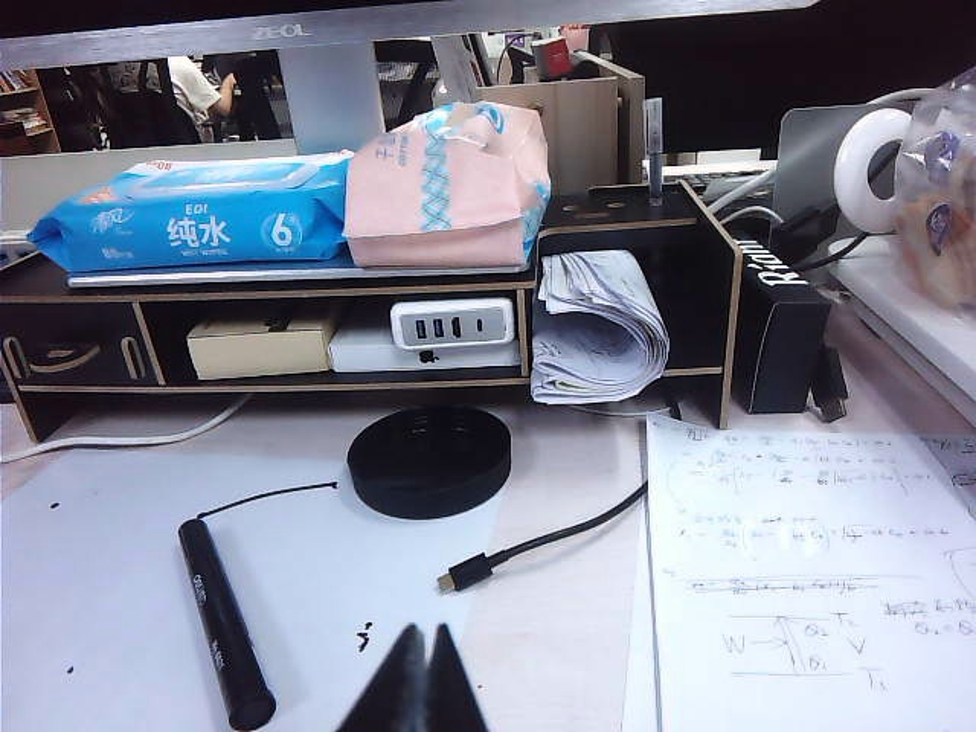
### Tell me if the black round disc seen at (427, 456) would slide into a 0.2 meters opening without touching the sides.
yes

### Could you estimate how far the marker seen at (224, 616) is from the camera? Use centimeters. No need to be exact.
31 centimeters

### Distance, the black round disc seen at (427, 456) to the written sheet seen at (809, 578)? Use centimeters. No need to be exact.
22 centimeters

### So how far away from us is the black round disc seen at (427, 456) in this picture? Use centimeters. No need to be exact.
42 centimeters

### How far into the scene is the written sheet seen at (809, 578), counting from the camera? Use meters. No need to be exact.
0.33 meters

